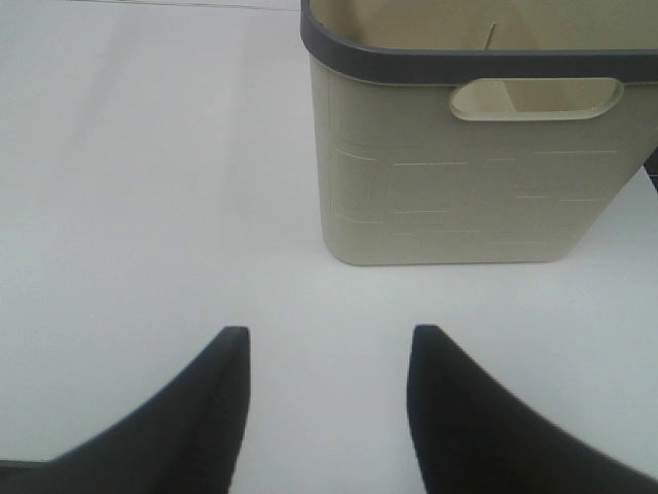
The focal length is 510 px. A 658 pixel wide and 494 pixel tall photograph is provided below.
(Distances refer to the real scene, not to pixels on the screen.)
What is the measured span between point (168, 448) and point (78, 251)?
386 mm

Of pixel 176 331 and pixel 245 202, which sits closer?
pixel 176 331

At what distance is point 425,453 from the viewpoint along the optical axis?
0.107m

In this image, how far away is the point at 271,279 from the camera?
40.6 cm

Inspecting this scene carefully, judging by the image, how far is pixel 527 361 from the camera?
368mm

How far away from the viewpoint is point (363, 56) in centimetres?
21.9

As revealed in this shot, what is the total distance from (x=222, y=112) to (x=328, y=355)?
281 millimetres

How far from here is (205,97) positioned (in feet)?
1.753

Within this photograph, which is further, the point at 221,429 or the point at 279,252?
the point at 279,252

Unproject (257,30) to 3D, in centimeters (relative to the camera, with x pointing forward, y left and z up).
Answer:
(61.4, 8.5, 23.6)

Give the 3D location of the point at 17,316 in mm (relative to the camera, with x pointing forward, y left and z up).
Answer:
(379, 227, -64)

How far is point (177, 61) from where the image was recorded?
0.568m

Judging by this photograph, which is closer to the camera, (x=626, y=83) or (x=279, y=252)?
(x=626, y=83)

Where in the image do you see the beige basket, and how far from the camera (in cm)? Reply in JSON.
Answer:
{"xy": [463, 197], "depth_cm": 31.8}

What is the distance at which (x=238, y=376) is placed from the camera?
0.341 ft

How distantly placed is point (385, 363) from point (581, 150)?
187 mm

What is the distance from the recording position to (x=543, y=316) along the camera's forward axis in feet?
1.284

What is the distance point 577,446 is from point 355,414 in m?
0.285
